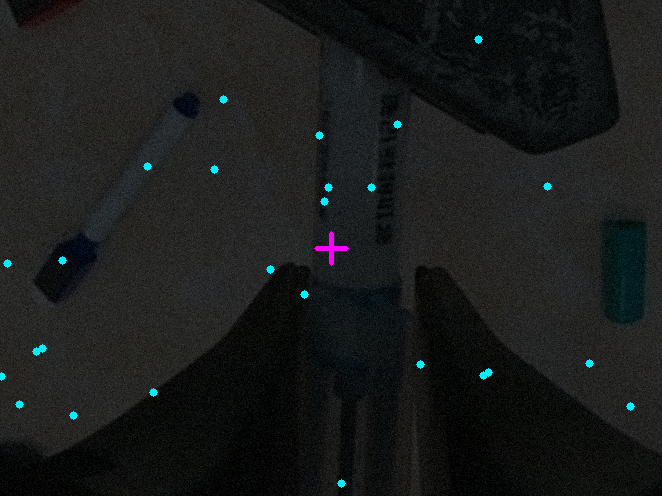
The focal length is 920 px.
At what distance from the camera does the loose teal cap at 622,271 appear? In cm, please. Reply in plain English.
Approximately 27.4 cm.
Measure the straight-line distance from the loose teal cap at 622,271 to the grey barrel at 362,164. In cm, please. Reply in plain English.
Somewhere around 18.5 cm.
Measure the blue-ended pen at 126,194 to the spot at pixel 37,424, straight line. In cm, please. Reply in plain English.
The distance is about 12.4 cm.
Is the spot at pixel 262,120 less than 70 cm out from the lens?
Yes
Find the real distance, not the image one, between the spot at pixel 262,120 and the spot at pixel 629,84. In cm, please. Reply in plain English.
~12.3 cm
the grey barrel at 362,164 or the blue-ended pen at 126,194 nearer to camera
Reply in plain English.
The grey barrel, it seems.
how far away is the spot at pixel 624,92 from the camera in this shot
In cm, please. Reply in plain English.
It's 26.6 cm away.
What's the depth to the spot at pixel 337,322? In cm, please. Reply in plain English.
It's roughly 11.7 cm from the lens.
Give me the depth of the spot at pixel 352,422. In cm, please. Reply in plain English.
About 12.2 cm.
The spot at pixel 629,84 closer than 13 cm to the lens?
No
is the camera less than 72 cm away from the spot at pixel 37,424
Yes
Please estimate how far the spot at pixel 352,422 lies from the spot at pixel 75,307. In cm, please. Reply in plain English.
That's roughly 27.4 cm.
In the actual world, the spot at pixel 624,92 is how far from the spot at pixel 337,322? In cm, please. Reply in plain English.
Around 18.1 cm, point to point.
